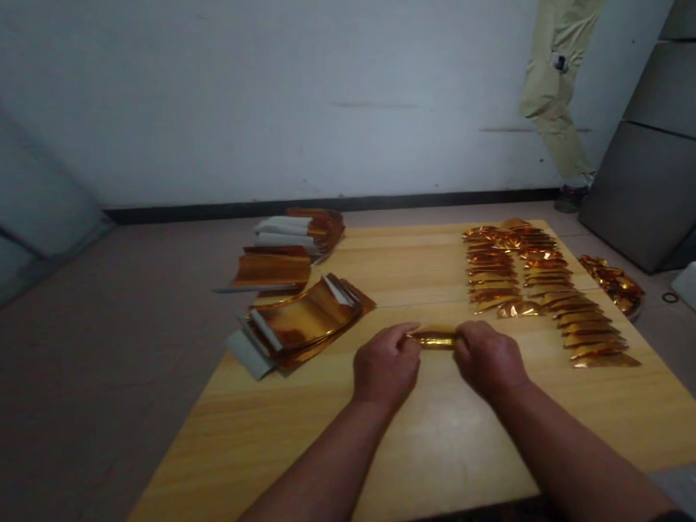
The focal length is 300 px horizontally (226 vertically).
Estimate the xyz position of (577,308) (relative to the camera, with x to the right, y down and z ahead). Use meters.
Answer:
(0.361, 0.113, 0.418)

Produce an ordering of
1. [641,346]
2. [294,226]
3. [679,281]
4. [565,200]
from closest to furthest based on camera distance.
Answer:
1. [641,346]
2. [294,226]
3. [679,281]
4. [565,200]

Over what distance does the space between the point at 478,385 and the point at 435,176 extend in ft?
4.80

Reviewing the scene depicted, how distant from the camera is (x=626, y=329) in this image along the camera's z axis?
1.200 ft

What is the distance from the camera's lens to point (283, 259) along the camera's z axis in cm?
64.5

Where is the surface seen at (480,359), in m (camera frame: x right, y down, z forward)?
(0.154, 0.160, 0.357)

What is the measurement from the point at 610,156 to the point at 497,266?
45.08 inches

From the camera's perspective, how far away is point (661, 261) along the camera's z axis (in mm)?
898

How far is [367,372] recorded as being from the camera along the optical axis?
1.267 ft

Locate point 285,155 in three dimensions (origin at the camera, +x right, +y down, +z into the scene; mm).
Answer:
(-301, -707, 1669)

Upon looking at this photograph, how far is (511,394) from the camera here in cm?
32.8

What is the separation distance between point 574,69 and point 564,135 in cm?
40.1

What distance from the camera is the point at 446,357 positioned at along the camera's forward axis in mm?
429

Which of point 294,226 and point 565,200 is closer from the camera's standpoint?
point 294,226

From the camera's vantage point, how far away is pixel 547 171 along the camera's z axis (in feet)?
4.74

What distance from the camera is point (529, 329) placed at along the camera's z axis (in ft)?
1.37

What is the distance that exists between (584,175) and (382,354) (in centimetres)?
188.8

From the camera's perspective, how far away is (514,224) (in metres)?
0.64

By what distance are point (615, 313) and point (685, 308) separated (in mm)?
953

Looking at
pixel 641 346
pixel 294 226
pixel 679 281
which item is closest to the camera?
pixel 641 346

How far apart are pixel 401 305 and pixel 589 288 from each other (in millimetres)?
340
